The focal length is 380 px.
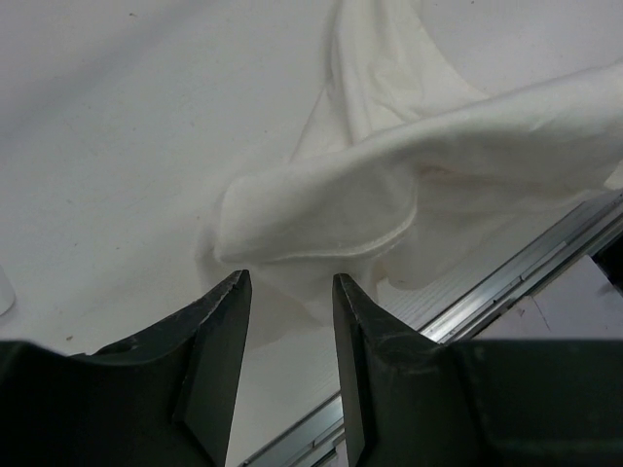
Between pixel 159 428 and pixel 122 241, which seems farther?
pixel 122 241

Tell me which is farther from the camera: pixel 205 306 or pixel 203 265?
pixel 203 265

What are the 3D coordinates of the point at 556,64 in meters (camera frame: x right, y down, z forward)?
(0.339, -0.232, 0.507)

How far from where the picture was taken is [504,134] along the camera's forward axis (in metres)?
0.12

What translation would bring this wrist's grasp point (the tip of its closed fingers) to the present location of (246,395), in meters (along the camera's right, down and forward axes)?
(-0.055, 0.150, 0.252)

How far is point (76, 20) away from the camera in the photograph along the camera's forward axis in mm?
489

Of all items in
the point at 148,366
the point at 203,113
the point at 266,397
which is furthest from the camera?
the point at 203,113

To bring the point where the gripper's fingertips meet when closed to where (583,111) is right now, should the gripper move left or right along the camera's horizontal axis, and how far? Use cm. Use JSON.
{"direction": "right", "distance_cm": 9.4}

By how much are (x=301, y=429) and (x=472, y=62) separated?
501 millimetres

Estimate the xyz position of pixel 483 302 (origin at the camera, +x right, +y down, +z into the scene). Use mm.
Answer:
(206, 74, 436)

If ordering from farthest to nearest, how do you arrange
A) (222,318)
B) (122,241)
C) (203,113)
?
(203,113) → (122,241) → (222,318)

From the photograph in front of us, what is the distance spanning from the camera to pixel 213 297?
0.370 ft

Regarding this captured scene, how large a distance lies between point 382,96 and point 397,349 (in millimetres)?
429

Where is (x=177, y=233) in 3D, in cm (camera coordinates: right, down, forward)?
(-14.4, -0.4, 43.5)

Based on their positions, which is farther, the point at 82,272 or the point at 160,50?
the point at 160,50

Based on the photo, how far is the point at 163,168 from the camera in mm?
451

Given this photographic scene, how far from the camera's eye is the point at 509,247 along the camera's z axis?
0.45 metres

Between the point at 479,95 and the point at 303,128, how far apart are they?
23.3 cm

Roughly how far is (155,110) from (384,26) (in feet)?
0.98

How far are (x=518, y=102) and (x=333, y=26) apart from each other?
0.45 m

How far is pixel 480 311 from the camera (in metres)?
0.43

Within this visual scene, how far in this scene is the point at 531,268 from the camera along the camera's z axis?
17.66 inches

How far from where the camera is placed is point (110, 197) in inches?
17.36

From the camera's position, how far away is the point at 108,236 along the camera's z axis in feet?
1.41

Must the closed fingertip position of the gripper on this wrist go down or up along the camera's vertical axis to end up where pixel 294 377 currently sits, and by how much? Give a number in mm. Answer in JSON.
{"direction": "down", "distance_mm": 134}

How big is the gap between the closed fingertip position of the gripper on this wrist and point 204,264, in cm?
28.9

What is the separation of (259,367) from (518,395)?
1.319ft
